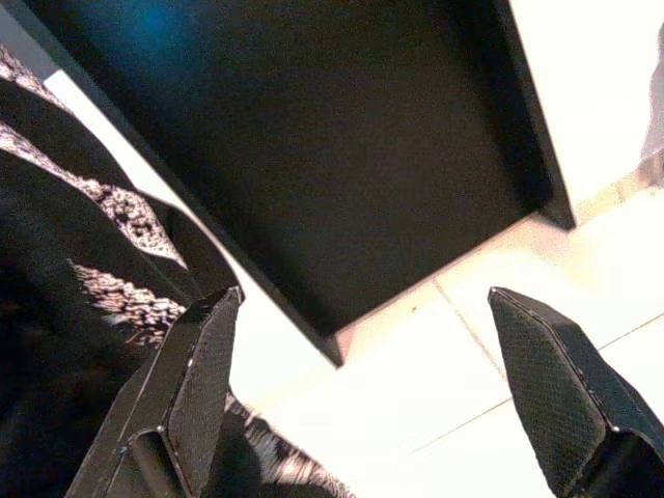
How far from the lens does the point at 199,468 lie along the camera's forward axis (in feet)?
0.259

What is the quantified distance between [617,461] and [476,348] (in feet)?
3.497

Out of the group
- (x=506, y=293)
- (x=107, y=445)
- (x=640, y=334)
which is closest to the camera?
(x=107, y=445)

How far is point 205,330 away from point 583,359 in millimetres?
74

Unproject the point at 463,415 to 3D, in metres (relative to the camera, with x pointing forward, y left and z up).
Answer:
(0.950, -0.296, -0.386)

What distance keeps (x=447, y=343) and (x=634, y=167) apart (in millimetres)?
655

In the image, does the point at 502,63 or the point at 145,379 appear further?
the point at 502,63

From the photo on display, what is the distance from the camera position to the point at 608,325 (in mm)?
911

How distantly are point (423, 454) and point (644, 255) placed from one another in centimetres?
68.9

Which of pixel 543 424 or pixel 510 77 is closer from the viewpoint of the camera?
pixel 543 424

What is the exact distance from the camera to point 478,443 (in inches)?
34.96

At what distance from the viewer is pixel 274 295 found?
101.0 cm

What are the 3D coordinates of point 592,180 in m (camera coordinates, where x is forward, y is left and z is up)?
(1.068, -0.665, 0.166)

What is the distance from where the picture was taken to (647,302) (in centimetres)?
89.9

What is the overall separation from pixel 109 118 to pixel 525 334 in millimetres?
909

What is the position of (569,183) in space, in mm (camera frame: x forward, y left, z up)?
(1070, -605, 158)

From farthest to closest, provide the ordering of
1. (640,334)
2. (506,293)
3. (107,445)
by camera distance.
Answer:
1. (640,334)
2. (506,293)
3. (107,445)

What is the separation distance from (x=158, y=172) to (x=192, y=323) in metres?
0.886

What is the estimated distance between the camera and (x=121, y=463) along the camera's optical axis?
6.4 cm

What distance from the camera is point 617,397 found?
72 mm

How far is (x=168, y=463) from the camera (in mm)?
70

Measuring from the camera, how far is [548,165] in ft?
3.520

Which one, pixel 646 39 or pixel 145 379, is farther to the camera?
pixel 646 39
